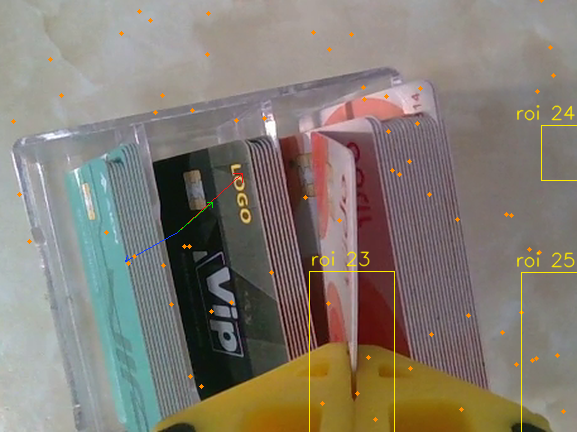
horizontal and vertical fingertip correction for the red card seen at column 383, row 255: Right by 0.7 cm, then up by 1.0 cm
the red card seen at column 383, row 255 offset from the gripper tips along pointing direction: 2.4 cm
